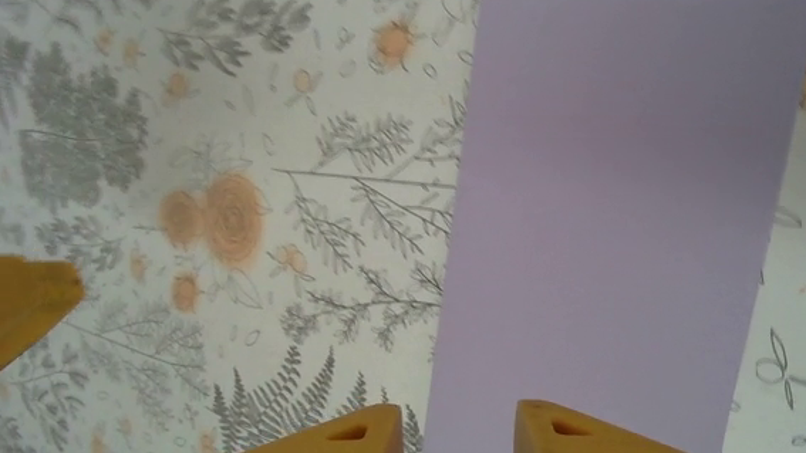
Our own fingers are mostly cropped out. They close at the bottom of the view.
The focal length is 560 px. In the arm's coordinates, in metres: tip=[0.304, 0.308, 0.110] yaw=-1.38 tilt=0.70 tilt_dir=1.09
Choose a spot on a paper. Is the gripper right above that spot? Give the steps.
Paper: pixel (626, 215)
Where the gripper would land: (627, 326)
Error right in the image ≈ 0.000 m
Error up in the image ≈ 0.035 m
Image right, in the arm's axes = (cos(yaw), sin(yaw)) = (cos(-1.38), sin(-1.38)) = (0.190, -0.982)
Image up, in the arm's axes = (-sin(yaw), cos(yaw)) = (0.982, 0.190)
Move = error right × image right + error up × image up = 0.000 × (0.190, -0.982) + 0.035 × (0.982, 0.190) = (0.034, 0.007) m
New position = tip + move = (0.304, 0.308) + (0.034, 0.007) = (0.338, 0.315) m
Distance to move = √(0.034² + 0.007²) = 0.035 m
Lined up (within 0.02 m)? 0.035 ≥ 0.02, so no
